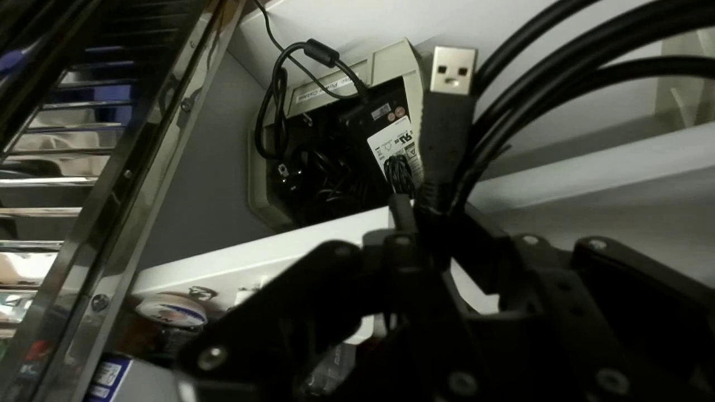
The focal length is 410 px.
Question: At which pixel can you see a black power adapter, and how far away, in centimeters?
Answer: 355,119, 41 cm

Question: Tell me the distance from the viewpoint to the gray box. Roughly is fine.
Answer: 41 cm

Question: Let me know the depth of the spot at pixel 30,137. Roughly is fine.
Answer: 36 cm

